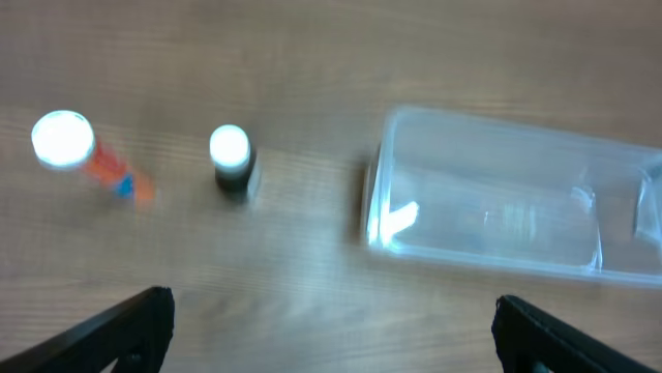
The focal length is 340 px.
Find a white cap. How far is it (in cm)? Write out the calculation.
Location: (63, 134)
Edge pixels: (58, 111), (68, 167)
Span in the image = sqrt((68 - 58)^2 + (167 - 111)^2) = 57 px
Physical span ≈ 3.9 cm
Depth = focal length * physical span / span in the image = 340 * 3.9 / 57 = 23.3 cm
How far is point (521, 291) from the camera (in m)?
0.382
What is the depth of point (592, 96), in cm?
48.1
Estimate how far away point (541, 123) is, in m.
0.453
